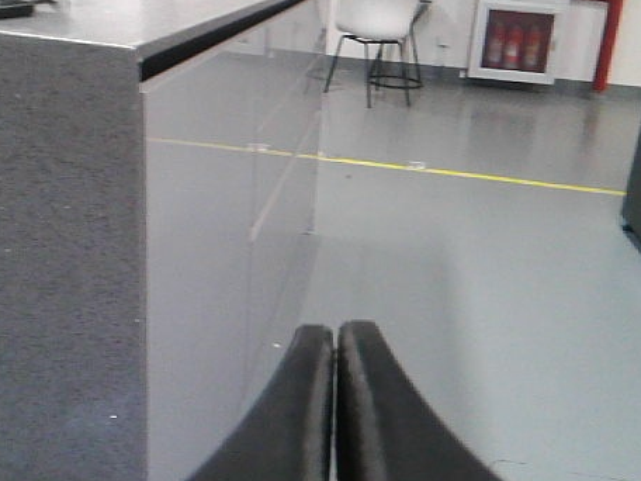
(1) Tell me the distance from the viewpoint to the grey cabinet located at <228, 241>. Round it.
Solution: Approximately 4 feet.
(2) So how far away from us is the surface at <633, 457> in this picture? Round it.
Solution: It's about 5 feet away.
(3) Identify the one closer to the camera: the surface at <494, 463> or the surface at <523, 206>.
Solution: The surface at <494, 463> is closest.
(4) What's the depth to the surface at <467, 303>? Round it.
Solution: It's 7 feet away.
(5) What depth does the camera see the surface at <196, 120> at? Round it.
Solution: Depth: 3 feet.
